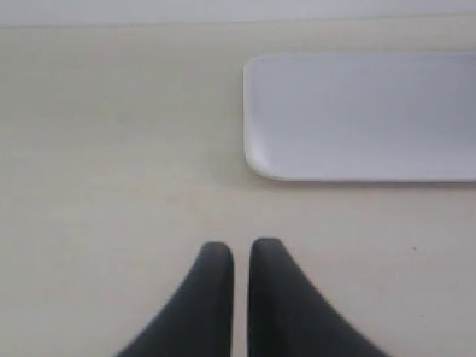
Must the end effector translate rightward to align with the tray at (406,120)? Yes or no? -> yes
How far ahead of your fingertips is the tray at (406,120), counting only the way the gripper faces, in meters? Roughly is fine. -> 0.38 meters
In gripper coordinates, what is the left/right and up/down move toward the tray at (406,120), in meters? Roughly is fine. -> 0.14 meters to the right, then 0.08 meters down
